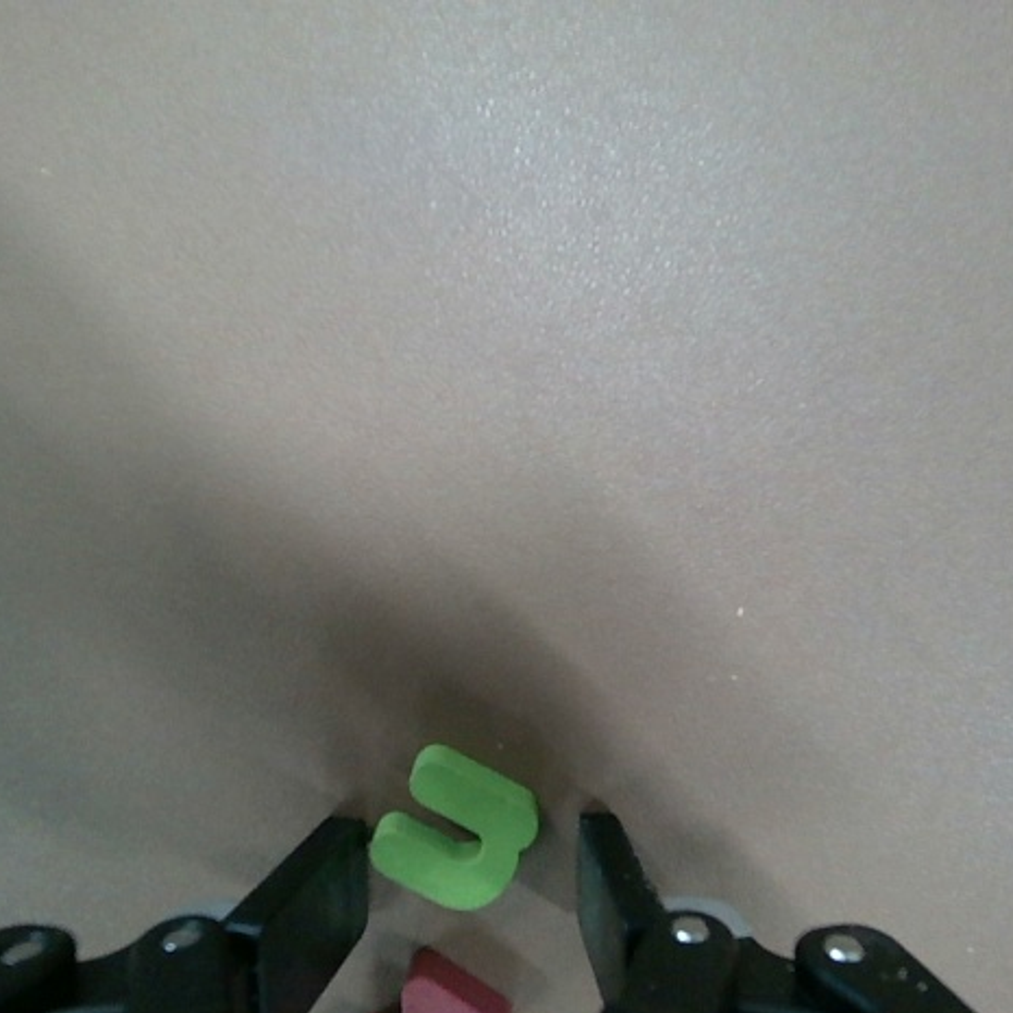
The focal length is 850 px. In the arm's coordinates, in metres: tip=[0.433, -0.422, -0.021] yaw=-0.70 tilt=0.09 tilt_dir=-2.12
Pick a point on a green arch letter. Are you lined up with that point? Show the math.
Green arch letter: pixel (493, 841)
Spot straight below the gripper: (465, 851)
Error right in the picture ≈ 0.007 m
Error up in the picture ≈ 0.011 m
Picture right, in the arm's axes = (cos(yaw), sin(yaw)) = (cos(-0.70), sin(-0.70)) = (0.765, -0.644)
Picture up, in the arm's axes = (-sin(yaw), cos(yaw)) = (0.644, 0.765)
Move = error right × picture right + error up × picture up = 0.007 × (0.765, -0.644) + 0.011 × (0.644, 0.765) = (0.012, 0.004) m
New position = tip + move = (0.433, -0.422) + (0.012, 0.004) = (0.445, -0.418) m
Distance to move = √(0.012² + 0.004²) = 0.013 m
Lined up (within 0.02 m)? 0.013 < 0.02, so yes
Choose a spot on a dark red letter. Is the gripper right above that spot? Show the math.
Dark red letter: pixel (447, 1005)
Spot straight below the gripper: (465, 851)
Error right in the picture ≈ -0.003 m
Error up in the picture ≈ -0.022 m
Picture right, in the arm's axes = (cos(yaw), sin(yaw)) = (cos(-0.70), sin(-0.70)) = (0.765, -0.644)
Picture up, in the arm's axes = (-sin(yaw), cos(yaw)) = (0.644, 0.765)
Move = error right × picture right + error up × picture up = -0.003 × (0.765, -0.644) + (-0.022) × (0.644, 0.765) = (-0.016, -0.015) m
New position = tip + move = (0.433, -0.422) + (-0.016, -0.015) = (0.417, -0.437) m
Distance to move = √((-0.016)² + (-0.015)²) = 0.022 m
Lined up (within 0.02 m)? 0.022 ≥ 0.02, so no
